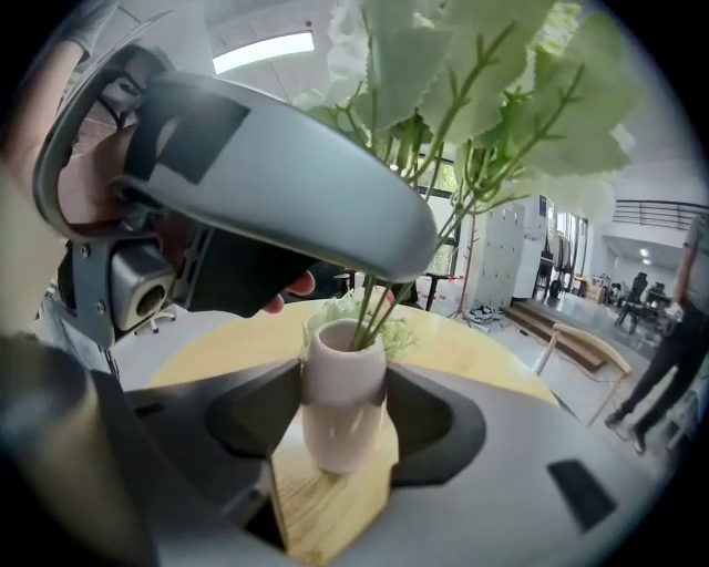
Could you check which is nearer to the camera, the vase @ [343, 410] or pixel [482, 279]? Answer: vase @ [343, 410]
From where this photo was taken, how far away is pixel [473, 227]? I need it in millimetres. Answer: 1665
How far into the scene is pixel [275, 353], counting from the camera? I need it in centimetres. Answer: 25.4
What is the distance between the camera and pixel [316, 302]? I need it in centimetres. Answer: 45.1
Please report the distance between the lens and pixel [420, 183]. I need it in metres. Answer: 2.540
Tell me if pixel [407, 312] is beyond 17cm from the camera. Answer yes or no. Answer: yes
